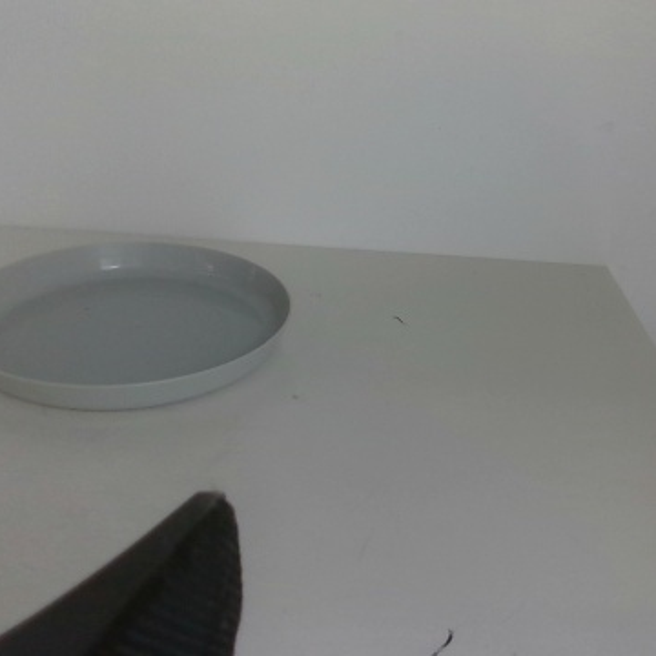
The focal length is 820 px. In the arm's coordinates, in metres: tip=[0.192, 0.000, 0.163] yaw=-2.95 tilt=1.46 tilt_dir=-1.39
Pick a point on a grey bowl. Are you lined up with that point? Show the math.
Grey bowl: pixel (119, 327)
Going straight down, the gripper lands: below the picture
Gap right in the picture: about -0.180 m
Gap up in the picture: about 0.353 m
Picture right, in the arm's axes = (cos(yaw), sin(yaw)) = (cos(-2.95), sin(-2.95)) = (-0.982, -0.190)
Picture up, in the arm's axes = (-sin(yaw), cos(yaw)) = (0.190, -0.982)
Move = gap right * picture right + gap up * picture up = -0.180 * (-0.982, -0.190) + 0.353 * (0.190, -0.982) = (0.244, -0.312) m
Target = tip + move = (0.192, 0.000) + (0.244, -0.312) = (0.436, -0.312) m
Distance to move = sqrt(0.244^2 + (-0.312)^2) = 0.396 m
Lined up (within 0.02 m)? 0.396 >= 0.02, so no
